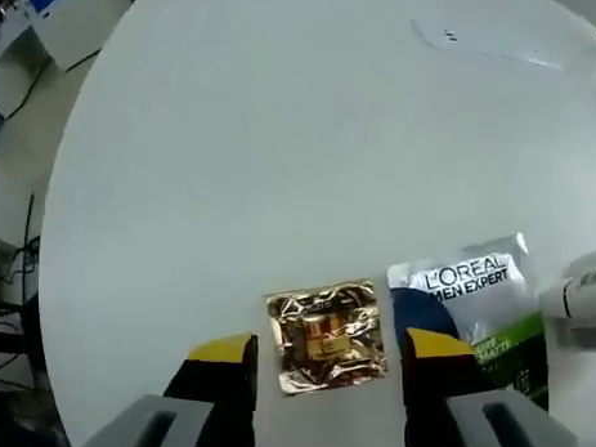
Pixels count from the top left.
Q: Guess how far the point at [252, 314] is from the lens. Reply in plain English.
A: Seen from the camera, the point at [252, 314] lies at a depth of 15.5 cm.
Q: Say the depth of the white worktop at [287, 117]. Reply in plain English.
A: Seen from the camera, the white worktop at [287, 117] lies at a depth of 19.7 cm.
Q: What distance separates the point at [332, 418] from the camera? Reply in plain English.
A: Relative to the camera, the point at [332, 418] sits at a depth of 13.2 cm.
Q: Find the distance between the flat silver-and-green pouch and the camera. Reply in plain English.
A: Relative to the camera, the flat silver-and-green pouch sits at a depth of 14.0 cm.
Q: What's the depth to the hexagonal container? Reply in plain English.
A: The camera can't see the hexagonal container from here.
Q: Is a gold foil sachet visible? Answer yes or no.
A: yes
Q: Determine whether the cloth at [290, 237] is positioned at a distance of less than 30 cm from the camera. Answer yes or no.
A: I can't see the cloth here.
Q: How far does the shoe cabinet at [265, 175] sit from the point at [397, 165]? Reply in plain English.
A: This photo doesn't show any shoe cabinet.
